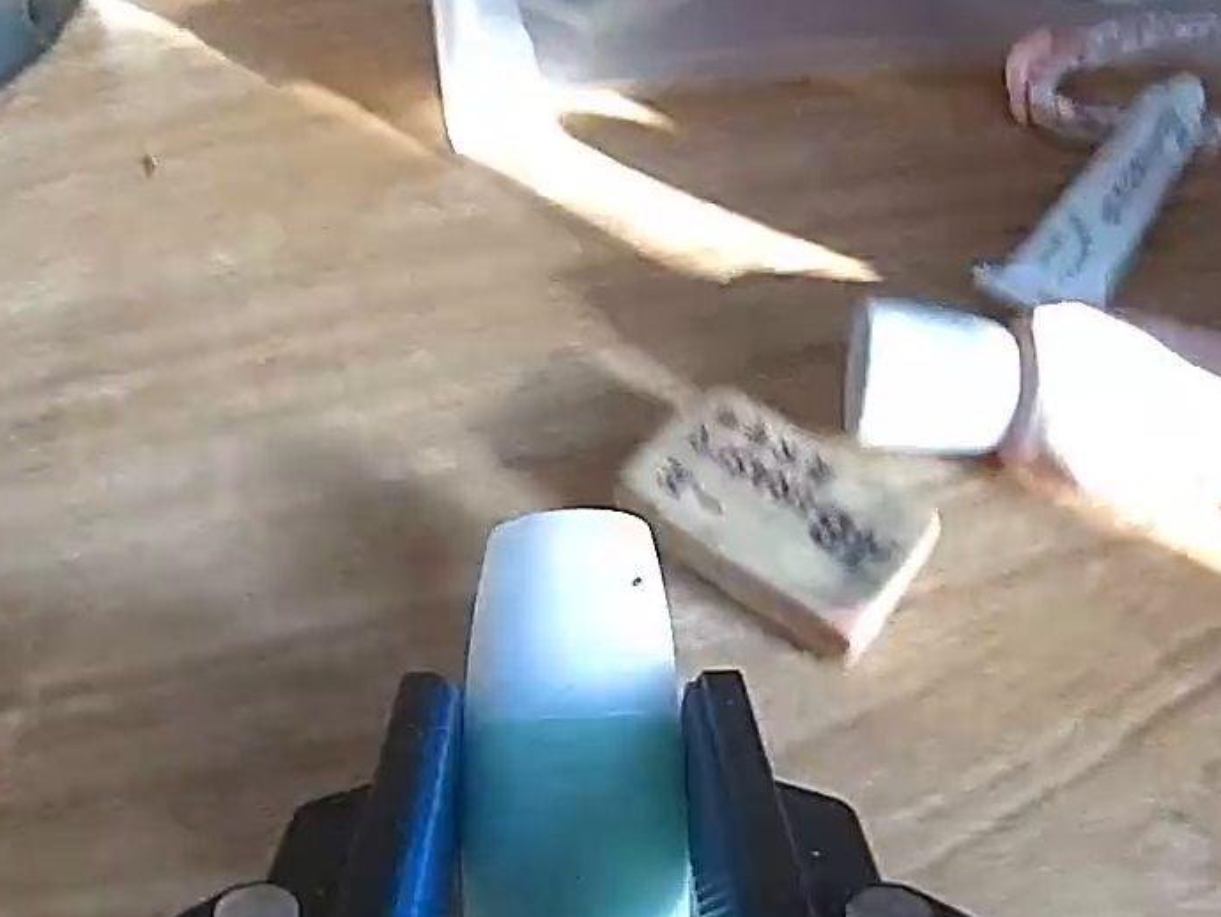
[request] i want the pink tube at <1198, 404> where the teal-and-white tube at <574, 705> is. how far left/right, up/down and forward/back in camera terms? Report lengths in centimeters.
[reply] Left 9.3cm, down 3.3cm, back 3.0cm
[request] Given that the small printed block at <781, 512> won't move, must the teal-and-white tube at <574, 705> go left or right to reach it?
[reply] Right
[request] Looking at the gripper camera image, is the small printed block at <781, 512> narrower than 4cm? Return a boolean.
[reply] True
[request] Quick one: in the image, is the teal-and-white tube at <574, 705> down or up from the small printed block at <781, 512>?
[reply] Down
